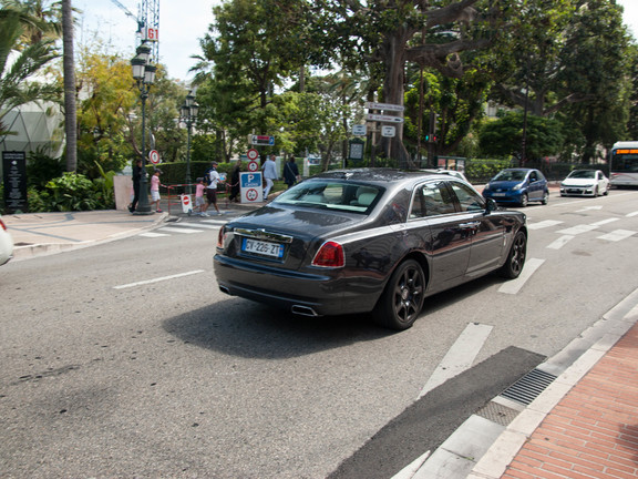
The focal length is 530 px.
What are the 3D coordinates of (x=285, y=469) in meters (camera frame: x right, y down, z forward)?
(-0.19, 1.28, 2.95)

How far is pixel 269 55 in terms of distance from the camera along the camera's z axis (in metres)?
28.4

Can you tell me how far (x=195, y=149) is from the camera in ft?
146

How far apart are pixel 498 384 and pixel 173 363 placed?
2667mm

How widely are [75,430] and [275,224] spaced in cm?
250

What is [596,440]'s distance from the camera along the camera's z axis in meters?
3.28

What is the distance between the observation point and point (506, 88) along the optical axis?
4580cm

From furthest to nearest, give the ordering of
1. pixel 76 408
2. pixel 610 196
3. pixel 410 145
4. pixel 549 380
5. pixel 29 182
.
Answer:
pixel 410 145, pixel 610 196, pixel 29 182, pixel 549 380, pixel 76 408

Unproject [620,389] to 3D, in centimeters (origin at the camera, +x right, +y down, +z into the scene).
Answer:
(234, 116, 406)

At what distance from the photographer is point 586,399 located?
152 inches

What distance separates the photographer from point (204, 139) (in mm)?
44939

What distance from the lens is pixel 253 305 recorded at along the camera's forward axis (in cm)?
621

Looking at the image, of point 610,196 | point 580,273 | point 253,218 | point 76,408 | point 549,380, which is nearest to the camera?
point 76,408

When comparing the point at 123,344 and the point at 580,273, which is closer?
the point at 123,344

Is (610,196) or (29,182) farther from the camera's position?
(610,196)

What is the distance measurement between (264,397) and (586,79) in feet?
145

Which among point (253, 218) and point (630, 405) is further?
point (253, 218)

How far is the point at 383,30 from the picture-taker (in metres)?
22.8

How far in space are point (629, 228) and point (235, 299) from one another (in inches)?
521

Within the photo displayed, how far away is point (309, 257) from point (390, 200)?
1228mm

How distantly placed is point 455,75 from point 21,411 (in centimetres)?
2722

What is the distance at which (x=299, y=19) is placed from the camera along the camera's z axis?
24.4m

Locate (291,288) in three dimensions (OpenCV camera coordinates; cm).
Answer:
(-24, 44, 475)
